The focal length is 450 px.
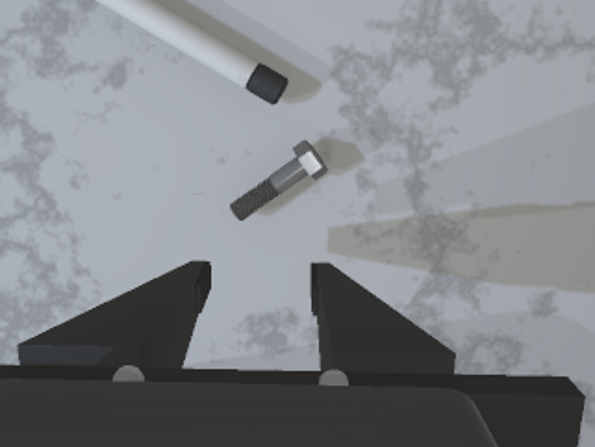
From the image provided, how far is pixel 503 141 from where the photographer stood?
0.160 metres

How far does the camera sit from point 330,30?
14.9 centimetres

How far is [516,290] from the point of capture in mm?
177

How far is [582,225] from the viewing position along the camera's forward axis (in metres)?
0.169

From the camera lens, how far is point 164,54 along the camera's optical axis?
0.499ft

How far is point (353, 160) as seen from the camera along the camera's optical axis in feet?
0.534

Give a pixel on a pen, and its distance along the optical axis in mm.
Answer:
(141,10), 138 mm

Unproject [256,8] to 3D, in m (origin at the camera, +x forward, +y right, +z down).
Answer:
(0.147, -0.014, -0.076)

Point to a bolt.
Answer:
(280, 180)

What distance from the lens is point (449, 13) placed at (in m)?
0.146

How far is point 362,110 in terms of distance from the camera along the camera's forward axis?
0.515 ft
